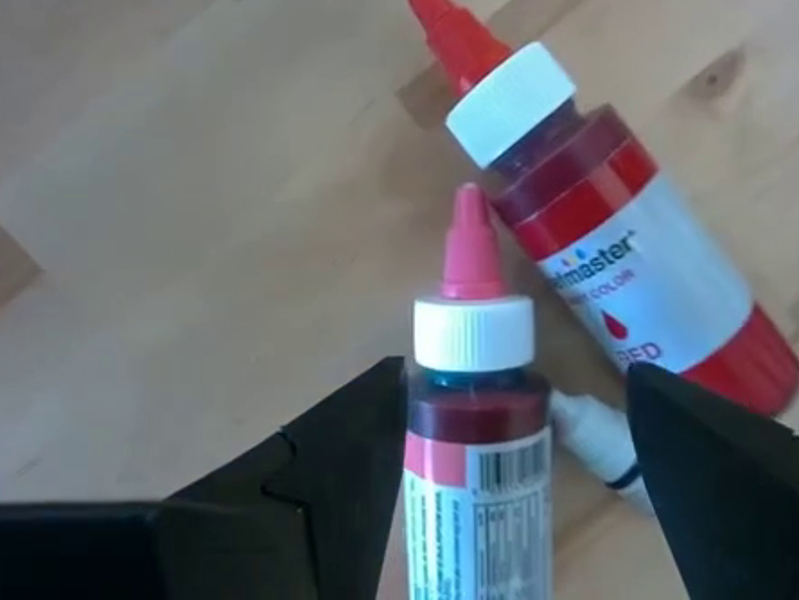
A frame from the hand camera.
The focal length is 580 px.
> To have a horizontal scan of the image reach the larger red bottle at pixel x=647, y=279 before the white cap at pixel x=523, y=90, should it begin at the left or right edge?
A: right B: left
A
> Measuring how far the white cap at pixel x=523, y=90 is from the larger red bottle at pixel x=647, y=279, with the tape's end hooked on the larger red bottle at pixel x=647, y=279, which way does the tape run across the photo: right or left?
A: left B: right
A
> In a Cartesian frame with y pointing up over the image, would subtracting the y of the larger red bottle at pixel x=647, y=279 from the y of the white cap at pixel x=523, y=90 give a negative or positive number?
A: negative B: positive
B
